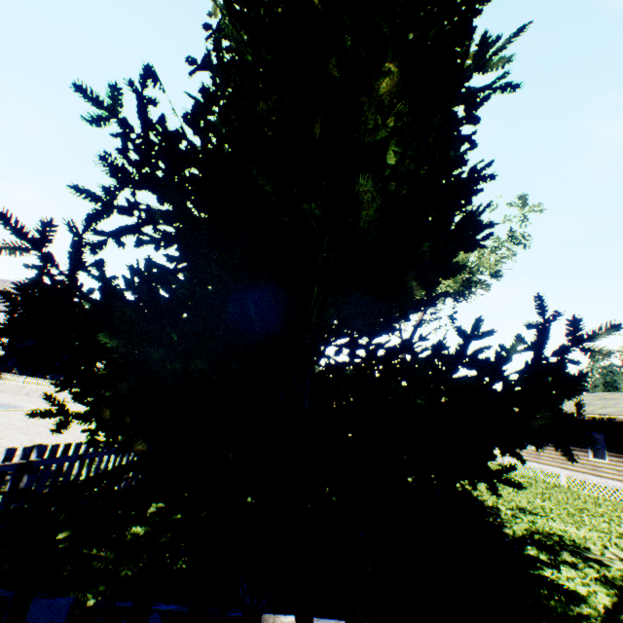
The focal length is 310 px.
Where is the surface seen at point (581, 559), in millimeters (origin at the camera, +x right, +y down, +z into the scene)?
(6060, 5558, 6988)

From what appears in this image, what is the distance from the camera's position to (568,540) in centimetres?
830

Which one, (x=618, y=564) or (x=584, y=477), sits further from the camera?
(x=584, y=477)

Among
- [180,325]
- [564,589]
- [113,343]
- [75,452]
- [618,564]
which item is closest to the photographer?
[564,589]

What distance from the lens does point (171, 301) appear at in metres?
2.46

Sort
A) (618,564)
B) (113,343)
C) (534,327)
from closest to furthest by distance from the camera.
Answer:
1. (113,343)
2. (534,327)
3. (618,564)

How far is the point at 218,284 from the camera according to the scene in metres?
2.01

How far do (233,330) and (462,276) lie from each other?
3081 cm

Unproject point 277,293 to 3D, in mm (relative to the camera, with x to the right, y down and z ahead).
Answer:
(-232, -124, 2150)

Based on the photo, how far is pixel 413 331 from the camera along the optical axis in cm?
2948

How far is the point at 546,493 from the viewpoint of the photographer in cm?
1526

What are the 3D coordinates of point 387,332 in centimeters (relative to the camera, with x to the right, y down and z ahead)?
(97, 27, 395)

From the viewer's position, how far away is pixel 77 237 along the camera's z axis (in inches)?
78.2

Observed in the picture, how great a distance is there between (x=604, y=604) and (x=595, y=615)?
78cm

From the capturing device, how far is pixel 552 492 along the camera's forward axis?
16.6 m

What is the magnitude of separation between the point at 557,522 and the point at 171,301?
13.4 meters

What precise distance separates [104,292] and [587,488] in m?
26.5

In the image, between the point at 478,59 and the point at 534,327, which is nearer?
the point at 534,327

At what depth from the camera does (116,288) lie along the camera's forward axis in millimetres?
2230

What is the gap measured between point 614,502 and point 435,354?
21.3 m

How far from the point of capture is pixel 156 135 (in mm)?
1654

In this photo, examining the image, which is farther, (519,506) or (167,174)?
(519,506)

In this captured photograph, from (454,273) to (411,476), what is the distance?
2015 mm
